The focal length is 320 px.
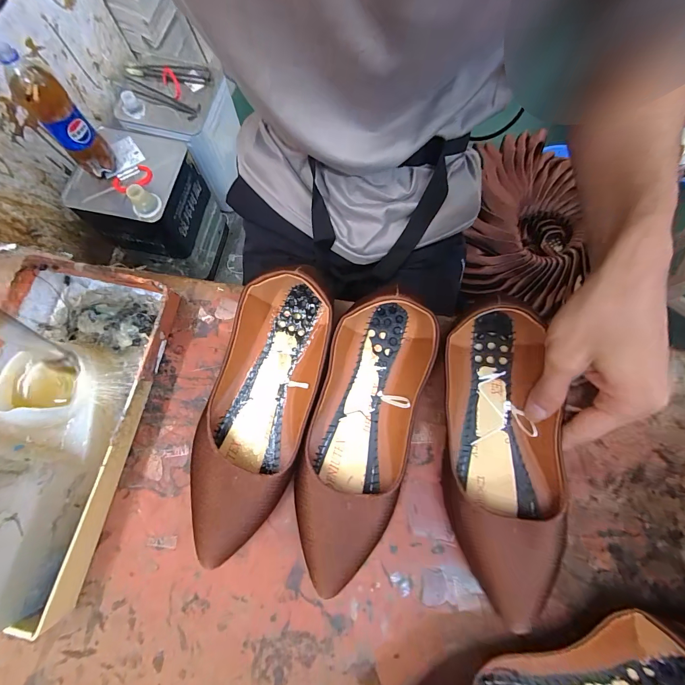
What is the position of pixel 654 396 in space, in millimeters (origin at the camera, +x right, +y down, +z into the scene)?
(192, 33, 197)

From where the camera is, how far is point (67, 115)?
2.080 ft

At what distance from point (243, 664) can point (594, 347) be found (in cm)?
35.4

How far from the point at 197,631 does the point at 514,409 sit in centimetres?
32.1

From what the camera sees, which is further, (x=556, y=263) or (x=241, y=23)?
(x=556, y=263)

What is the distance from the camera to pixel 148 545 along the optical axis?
275 mm

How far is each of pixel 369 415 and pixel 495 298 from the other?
0.477 feet

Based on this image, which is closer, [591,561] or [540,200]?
[591,561]

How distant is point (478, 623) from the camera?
26.6 centimetres

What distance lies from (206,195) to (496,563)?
3.447ft

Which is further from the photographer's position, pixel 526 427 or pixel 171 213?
pixel 171 213

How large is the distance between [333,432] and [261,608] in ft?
0.502

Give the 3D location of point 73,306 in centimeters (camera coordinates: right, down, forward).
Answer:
(-26.1, -3.5, 31.1)

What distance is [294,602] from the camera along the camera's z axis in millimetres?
266

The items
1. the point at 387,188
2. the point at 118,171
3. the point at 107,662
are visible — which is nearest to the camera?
the point at 107,662

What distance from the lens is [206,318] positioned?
31.7 cm

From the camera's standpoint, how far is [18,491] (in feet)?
0.671

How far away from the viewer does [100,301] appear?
31.6 centimetres

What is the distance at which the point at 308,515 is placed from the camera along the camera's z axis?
0.253 m

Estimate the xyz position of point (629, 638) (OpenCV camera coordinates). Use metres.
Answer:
(0.217, 0.223, 0.243)

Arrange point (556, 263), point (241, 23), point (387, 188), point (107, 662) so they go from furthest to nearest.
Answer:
1. point (556, 263)
2. point (387, 188)
3. point (107, 662)
4. point (241, 23)

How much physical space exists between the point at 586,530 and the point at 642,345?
0.187m

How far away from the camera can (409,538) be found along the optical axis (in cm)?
27.9
